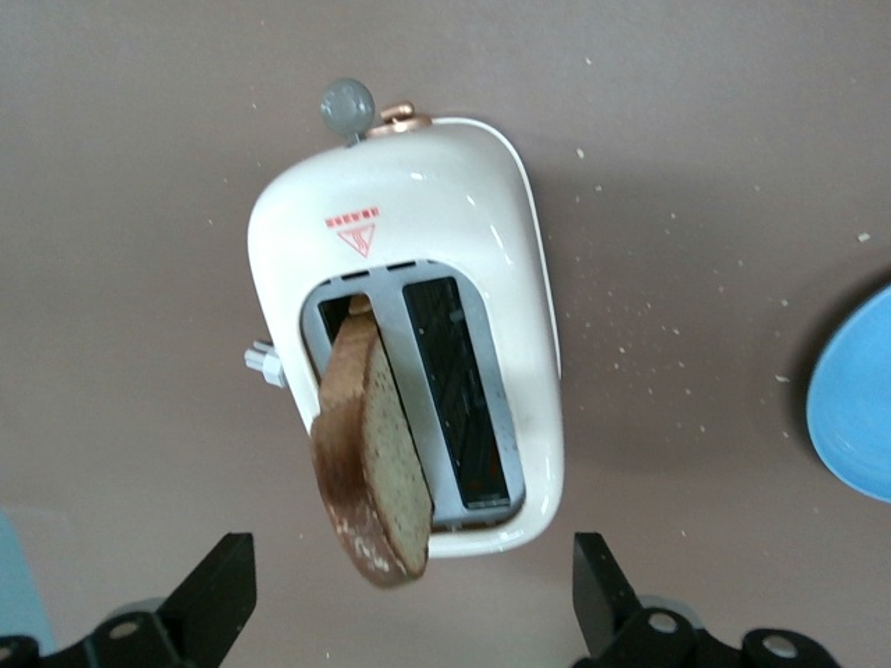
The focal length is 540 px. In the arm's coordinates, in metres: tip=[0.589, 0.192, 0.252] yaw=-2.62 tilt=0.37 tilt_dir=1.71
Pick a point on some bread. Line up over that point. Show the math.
Bread: at (369, 473)
Where the gripper would land: (460, 372)
Offset right in the image ≈ -0.026 m
Offset up in the image ≈ -0.006 m
Image right, in the arm's axes = (cos(yaw), sin(yaw)) = (cos(-2.62), sin(-2.62)) = (-0.867, -0.498)
Image up, in the arm's axes = (-sin(yaw), cos(yaw)) = (0.498, -0.867)
Move = offset right × image right + offset up × image up = -0.026 × (-0.867, -0.498) + (-0.006) × (0.498, -0.867) = (0.020, 0.018) m
New position = tip + move = (0.589, 0.192) + (0.020, 0.018) = (0.609, 0.210) m
Length of the move = √(0.020² + 0.018²) = 0.027 m
Lined up to begin with (within 0.02 m)? 0.027 ≥ 0.02, so no
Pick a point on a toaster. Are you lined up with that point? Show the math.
Toaster: at (412, 216)
Where the gripper would land: (460, 372)
Offset right in the image ≈ -0.017 m
Offset up in the image ≈ 0.078 m
Image right, in the arm's axes = (cos(yaw), sin(yaw)) = (cos(-2.62), sin(-2.62)) = (-0.867, -0.498)
Image up, in the arm's axes = (-sin(yaw), cos(yaw)) = (0.498, -0.867)
Move = offset right × image right + offset up × image up = -0.017 × (-0.867, -0.498) + 0.078 × (0.498, -0.867) = (0.054, -0.059) m
New position = tip + move = (0.589, 0.192) + (0.054, -0.059) = (0.643, 0.133) m
Length of the move = √(0.054² + (-0.059)²) = 0.080 m
Lined up (within 0.02 m)? 0.080 ≥ 0.02, so no
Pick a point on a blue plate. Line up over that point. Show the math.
Blue plate: at (849, 395)
Where the gripper would land: (460, 372)
Offset right in the image ≈ 0.269 m
Offset up in the image ≈ -0.082 m
Image right, in the arm's axes = (cos(yaw), sin(yaw)) = (cos(-2.62), sin(-2.62)) = (-0.867, -0.498)
Image up, in the arm's axes = (-sin(yaw), cos(yaw)) = (0.498, -0.867)
Move = offset right × image right + offset up × image up = 0.269 × (-0.867, -0.498) + (-0.082) × (0.498, -0.867) = (-0.274, -0.063) m
New position = tip + move = (0.589, 0.192) + (-0.274, -0.063) = (0.315, 0.129) m
Length of the move = √((-0.274)² + (-0.063)²) = 0.281 m
Lined up to begin with (within 0.02 m)? 0.281 ≥ 0.02, so no
